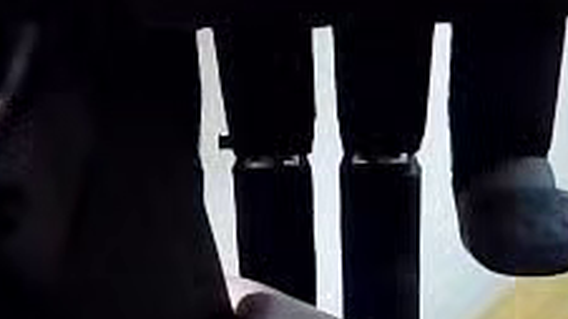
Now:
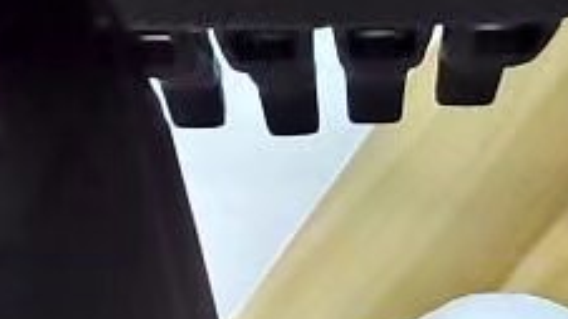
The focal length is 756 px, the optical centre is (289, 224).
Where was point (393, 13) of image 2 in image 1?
on the gripper
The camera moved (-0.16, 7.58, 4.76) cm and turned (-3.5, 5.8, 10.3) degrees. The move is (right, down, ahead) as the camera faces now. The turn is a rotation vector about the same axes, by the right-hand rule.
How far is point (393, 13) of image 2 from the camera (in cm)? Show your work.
In image 1: it moves with the camera, so can't triangulate
Depth by eye ≈ 7.0 cm
